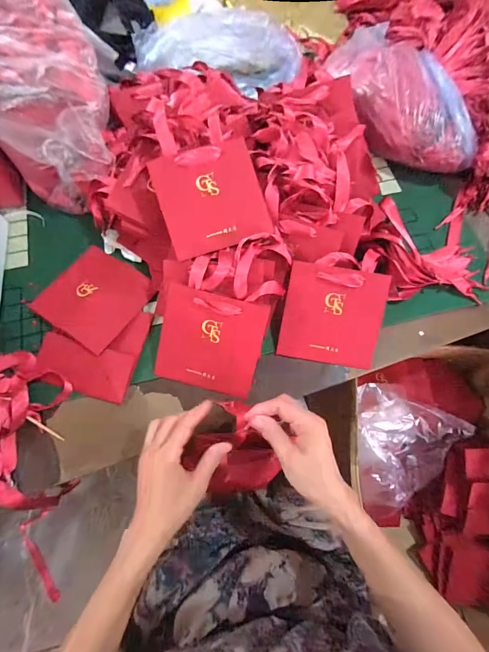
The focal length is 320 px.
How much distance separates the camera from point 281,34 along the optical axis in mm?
608

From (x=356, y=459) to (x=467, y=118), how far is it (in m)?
0.655

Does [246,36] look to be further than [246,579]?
Yes

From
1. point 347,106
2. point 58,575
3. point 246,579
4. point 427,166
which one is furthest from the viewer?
point 58,575

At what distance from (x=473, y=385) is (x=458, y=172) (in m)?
0.519

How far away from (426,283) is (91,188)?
1.741 ft

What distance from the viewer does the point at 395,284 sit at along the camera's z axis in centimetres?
48.6

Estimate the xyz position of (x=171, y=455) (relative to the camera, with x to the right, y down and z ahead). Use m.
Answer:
(-0.077, 0.136, 0.336)

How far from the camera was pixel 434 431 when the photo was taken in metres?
0.780

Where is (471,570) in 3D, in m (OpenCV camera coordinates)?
(0.532, 0.573, 0.752)

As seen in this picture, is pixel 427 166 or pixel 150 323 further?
pixel 427 166

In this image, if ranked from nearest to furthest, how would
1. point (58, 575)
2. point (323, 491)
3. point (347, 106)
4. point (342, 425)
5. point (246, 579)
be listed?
point (323, 491) → point (246, 579) → point (347, 106) → point (342, 425) → point (58, 575)

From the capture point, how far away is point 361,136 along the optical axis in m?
0.476

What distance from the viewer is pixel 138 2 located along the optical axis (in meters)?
0.621

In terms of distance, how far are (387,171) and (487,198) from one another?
17.5 centimetres

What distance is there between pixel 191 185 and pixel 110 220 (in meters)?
0.159

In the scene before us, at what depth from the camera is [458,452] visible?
75.6cm

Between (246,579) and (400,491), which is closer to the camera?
(246,579)

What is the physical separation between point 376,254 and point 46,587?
1.089 metres

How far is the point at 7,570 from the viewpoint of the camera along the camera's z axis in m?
0.818

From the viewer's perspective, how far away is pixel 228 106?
492 millimetres

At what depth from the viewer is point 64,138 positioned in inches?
17.44

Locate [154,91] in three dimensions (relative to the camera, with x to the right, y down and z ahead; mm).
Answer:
(-157, -406, 551)
